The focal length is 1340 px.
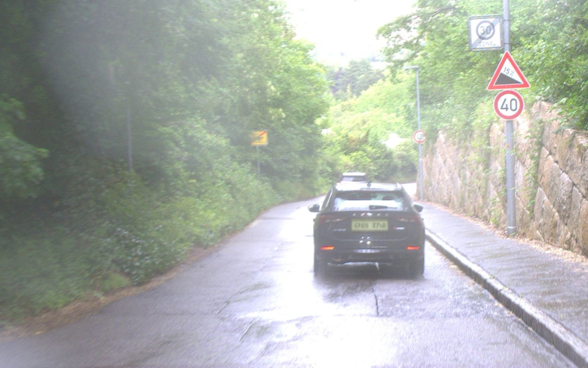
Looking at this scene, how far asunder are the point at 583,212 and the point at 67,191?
321 inches

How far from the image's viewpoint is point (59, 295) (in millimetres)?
15341

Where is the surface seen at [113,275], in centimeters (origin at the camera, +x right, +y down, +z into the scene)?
(-236, 119, 1753)

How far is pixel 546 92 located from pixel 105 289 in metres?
15.3

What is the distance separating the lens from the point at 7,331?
13374 millimetres

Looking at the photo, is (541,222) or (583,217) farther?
(541,222)

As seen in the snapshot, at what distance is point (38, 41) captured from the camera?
1747 cm

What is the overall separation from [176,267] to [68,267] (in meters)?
5.05

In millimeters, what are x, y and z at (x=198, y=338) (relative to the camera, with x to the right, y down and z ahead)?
(-927, 1493, 13010)

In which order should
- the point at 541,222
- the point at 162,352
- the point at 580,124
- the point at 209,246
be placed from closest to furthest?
the point at 162,352, the point at 580,124, the point at 541,222, the point at 209,246

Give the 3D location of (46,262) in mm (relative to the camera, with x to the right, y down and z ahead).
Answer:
(-2921, 920, 15774)

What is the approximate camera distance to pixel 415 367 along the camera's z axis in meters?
10.7

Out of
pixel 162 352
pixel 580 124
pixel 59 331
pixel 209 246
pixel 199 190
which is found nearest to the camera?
pixel 162 352

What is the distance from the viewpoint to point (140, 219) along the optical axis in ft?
68.6

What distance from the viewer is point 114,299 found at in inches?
658

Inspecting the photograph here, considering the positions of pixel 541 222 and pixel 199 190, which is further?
pixel 199 190

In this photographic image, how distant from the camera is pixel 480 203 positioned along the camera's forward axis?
3850 centimetres

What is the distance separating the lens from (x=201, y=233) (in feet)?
88.1

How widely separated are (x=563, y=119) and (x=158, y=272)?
7044 millimetres

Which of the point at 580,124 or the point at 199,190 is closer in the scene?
the point at 580,124

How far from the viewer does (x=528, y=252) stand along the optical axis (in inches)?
846

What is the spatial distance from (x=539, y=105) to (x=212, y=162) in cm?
930

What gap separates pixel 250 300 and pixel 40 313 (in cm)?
285
